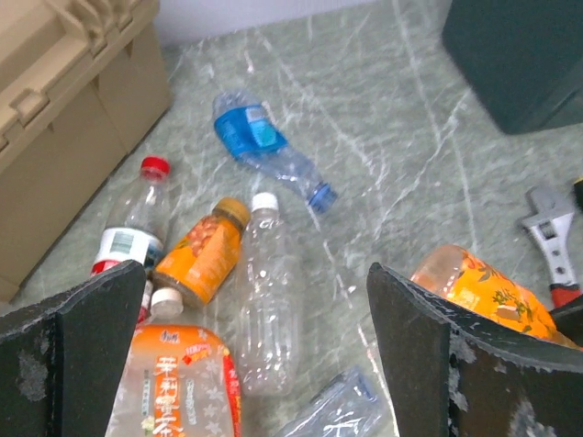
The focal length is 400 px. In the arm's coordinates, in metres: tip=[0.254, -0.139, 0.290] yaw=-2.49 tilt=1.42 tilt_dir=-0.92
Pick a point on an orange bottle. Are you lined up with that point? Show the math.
Orange bottle: at (195, 268)
Going straight down, the gripper lands at: (260, 373)
Offset right in the picture ≈ -0.064 m
Offset up in the picture ≈ 0.094 m
Picture right, in the arm's axes = (cos(yaw), sin(yaw)) = (cos(-2.49), sin(-2.49)) = (-0.795, -0.606)
Picture up, in the arm's axes = (-sin(yaw), cos(yaw)) = (0.606, -0.795)
Move = offset right * picture right + offset up * picture up = -0.064 * (-0.795, -0.606) + 0.094 * (0.606, -0.795) = (0.108, -0.036) m
Goal = tip + move = (0.254, -0.139) + (0.108, -0.036) = (0.362, -0.175) m
Distance to move = sqrt(0.108^2 + (-0.036)^2) = 0.114 m
Lined up (within 0.02 m)? 0.114 >= 0.02, so no
